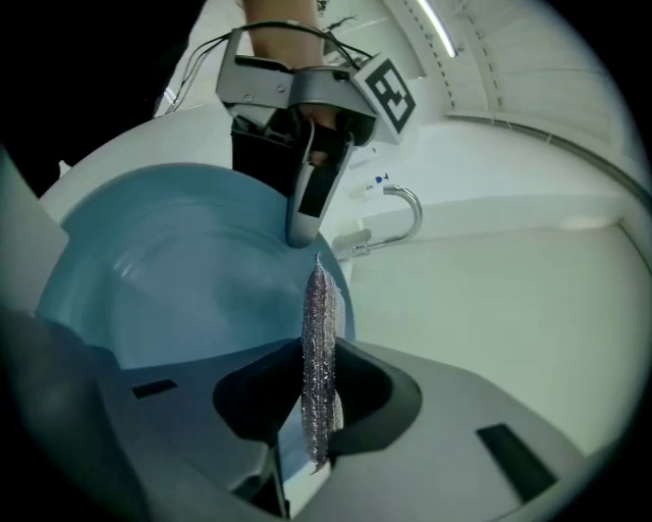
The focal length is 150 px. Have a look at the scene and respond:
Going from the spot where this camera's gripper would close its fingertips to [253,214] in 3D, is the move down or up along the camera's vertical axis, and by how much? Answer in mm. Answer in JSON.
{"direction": "up", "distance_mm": 94}

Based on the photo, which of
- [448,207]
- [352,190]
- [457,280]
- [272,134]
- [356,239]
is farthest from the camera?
[352,190]

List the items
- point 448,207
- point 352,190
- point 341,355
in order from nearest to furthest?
point 341,355 → point 448,207 → point 352,190

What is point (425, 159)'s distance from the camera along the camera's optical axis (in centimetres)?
77.5

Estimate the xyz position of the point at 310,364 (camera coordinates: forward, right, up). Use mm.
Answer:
(84, -7, -63)

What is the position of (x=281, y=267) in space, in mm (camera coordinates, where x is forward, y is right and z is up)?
(152, -40, -6)

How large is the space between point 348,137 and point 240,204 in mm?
100

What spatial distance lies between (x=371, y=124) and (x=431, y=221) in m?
0.61

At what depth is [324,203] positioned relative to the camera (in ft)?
0.39

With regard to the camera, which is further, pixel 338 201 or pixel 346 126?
pixel 338 201

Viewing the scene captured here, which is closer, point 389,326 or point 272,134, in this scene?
point 272,134

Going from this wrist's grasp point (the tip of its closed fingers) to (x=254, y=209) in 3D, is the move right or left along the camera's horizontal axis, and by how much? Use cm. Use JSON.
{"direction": "left", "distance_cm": 5.1}

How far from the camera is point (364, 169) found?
109.9 cm

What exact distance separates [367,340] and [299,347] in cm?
41.5

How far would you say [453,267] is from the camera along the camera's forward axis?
1.457 feet

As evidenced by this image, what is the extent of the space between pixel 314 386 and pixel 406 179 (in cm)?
90.1

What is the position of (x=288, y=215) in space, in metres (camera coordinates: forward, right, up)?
(0.129, -0.028, 0.040)

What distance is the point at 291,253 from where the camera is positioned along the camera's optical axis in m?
0.16

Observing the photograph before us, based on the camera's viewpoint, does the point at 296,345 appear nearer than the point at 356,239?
Yes

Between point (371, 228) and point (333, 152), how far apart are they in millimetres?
598

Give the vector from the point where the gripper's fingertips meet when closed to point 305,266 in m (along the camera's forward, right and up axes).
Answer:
(0.058, -0.011, 0.047)

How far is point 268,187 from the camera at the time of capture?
0.12m

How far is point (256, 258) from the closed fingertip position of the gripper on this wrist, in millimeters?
83

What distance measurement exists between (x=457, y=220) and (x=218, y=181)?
0.73 m

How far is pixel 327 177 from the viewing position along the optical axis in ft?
0.35

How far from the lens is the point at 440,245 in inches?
20.89

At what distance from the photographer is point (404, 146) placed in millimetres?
1060
